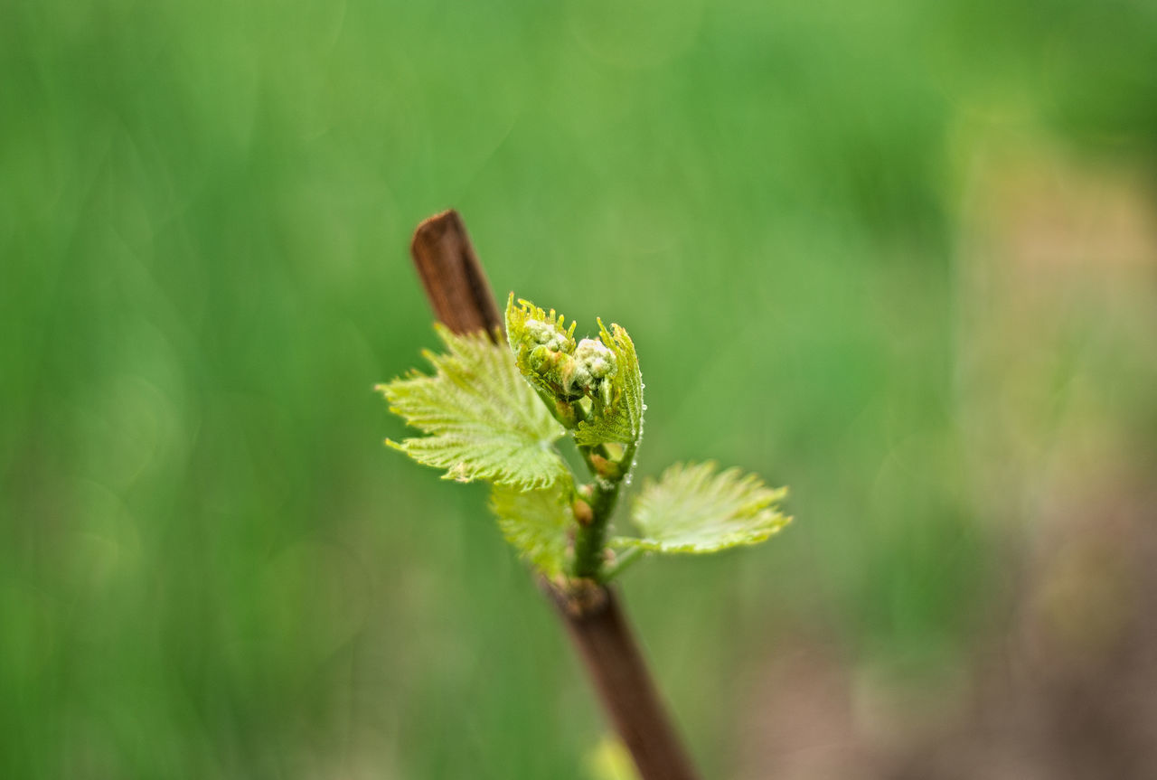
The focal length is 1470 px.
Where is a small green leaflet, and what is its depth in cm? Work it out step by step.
Position in the image: (477, 416)
Endpoints: (412, 371), (560, 475)
Size in the image = √((560 − 412)² + (475 − 371)²) = 181 px
True size ≈ 2.3 cm
Depth = focal length × true size / size in the image = 1470 × 2.3 / 181 = 18.7 cm
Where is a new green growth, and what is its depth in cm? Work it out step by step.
Position in the image: (604, 428)
Endpoints: (409, 372), (753, 543)
Size in the image = √((753 − 409)² + (543 − 372)²) = 384 px
True size ≈ 4.9 cm
Depth = focal length × true size / size in the image = 1470 × 4.9 / 384 = 18.8 cm
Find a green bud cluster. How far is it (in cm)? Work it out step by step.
Position in the image: (559, 355)
Endpoints: (507, 314), (610, 396)
Size in the image = √((610 − 507)² + (396 − 314)²) = 132 px
True size ≈ 1.5 cm
Depth = focal length × true size / size in the image = 1470 × 1.5 / 132 = 16.7 cm
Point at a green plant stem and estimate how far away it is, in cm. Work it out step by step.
Position in the image: (595, 530)
Endpoints: (583, 577), (608, 481)
Size in the image = √((608 − 583)² + (577 − 481)²) = 99 px
True size ≈ 1.2 cm
Depth = focal length × true size / size in the image = 1470 × 1.2 / 99 = 17.8 cm
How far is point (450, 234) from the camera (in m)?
0.18
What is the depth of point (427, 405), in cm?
18.7
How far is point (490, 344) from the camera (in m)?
0.19
